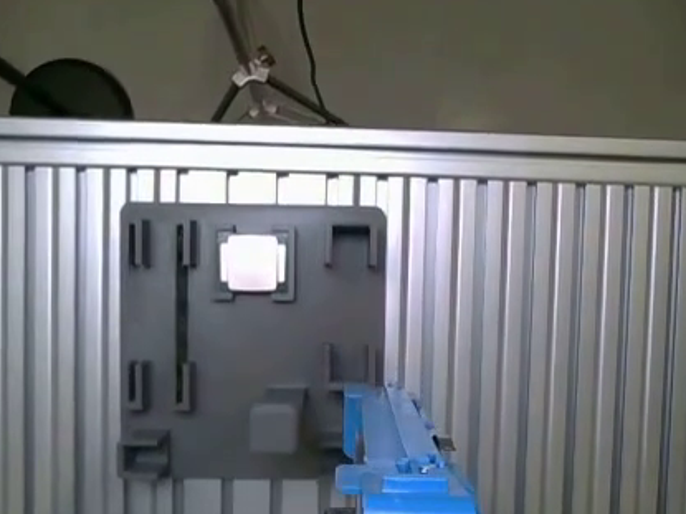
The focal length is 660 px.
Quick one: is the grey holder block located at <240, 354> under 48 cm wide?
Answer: Yes.
